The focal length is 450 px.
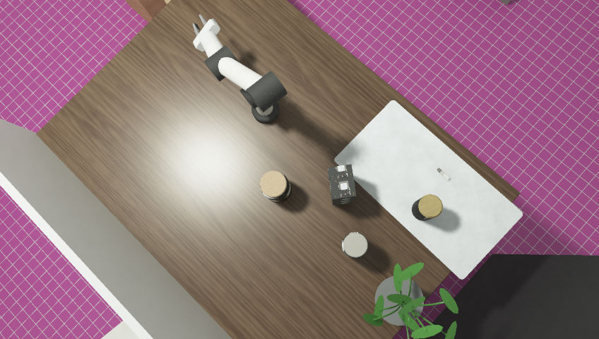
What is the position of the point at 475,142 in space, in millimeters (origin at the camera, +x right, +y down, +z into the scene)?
(898, -139, 2303)

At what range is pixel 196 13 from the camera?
5.036ft

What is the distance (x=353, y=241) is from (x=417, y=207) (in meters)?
0.206

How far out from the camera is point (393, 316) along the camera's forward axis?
120.0 cm

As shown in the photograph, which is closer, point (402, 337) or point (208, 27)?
point (208, 27)

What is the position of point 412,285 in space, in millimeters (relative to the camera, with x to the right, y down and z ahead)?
(305, 312, 1210)

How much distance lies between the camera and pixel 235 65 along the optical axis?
113.7cm

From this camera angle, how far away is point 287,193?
1319mm

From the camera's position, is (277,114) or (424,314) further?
(424,314)

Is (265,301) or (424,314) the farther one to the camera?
(424,314)

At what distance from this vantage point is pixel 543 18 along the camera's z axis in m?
2.393

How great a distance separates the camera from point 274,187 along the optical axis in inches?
50.08

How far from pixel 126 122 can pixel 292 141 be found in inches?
21.73

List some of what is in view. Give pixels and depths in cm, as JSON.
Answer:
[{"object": "box", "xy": [342, 184], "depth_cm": 123.3}, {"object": "can", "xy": [427, 207], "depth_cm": 123.6}, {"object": "jar", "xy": [275, 186], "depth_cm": 127.2}]

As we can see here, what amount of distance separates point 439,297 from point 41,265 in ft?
6.699

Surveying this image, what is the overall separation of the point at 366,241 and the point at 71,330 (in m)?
1.825

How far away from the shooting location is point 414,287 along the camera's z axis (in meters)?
1.209

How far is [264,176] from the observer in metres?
1.280
